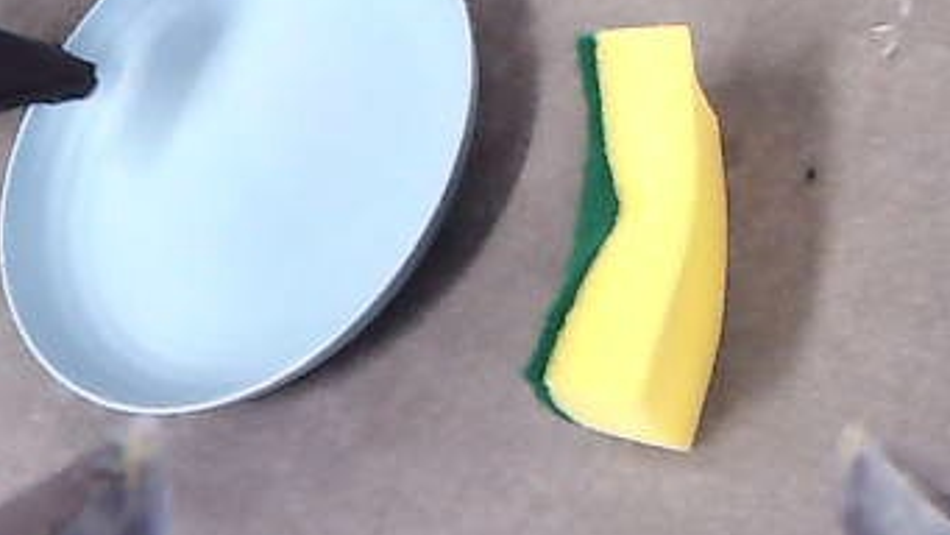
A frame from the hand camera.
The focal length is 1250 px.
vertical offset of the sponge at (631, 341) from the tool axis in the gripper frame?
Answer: 64 mm down
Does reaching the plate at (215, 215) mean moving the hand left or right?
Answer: left
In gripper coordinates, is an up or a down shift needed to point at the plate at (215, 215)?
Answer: down
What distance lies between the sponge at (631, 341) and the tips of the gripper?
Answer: about 171 mm
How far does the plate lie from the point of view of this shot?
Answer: about 455 mm
